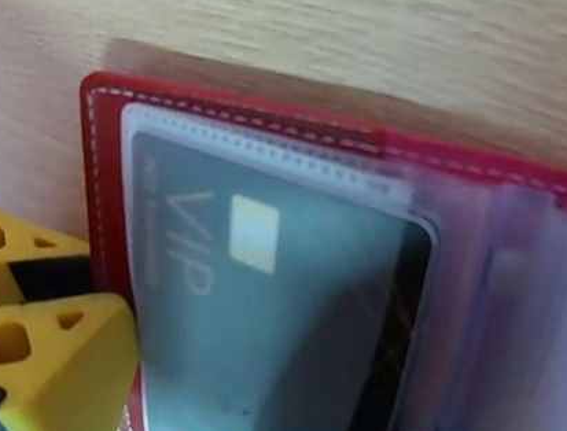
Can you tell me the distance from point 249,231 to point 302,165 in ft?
0.05

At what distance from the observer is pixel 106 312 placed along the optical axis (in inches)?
4.11

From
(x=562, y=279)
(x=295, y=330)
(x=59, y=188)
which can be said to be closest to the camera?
(x=562, y=279)

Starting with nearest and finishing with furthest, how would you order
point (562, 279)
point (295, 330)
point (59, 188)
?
point (562, 279) → point (295, 330) → point (59, 188)

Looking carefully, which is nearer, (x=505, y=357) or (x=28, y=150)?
(x=505, y=357)

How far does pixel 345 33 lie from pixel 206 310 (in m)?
0.05

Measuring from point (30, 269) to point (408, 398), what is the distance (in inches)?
3.15

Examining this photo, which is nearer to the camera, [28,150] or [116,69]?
[116,69]

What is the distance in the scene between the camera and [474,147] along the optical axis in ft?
0.25

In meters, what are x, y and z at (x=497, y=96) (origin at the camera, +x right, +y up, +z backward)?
(0.028, 0.015, -0.072)

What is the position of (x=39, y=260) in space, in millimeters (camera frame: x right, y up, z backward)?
(-52, -10, -114)

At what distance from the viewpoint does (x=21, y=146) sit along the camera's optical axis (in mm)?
132

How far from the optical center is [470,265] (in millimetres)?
75

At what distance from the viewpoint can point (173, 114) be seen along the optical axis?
0.09 metres

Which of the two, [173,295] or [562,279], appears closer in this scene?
[562,279]

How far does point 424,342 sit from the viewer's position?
8.1 cm

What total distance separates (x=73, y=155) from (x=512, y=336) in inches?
3.75

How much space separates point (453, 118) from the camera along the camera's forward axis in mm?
76

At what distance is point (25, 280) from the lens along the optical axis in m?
0.12

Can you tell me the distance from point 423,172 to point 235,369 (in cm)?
5.2

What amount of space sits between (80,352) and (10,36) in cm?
7.7

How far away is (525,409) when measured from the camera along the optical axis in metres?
0.08

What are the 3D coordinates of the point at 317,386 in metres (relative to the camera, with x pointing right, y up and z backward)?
(0.006, -0.028, -0.093)
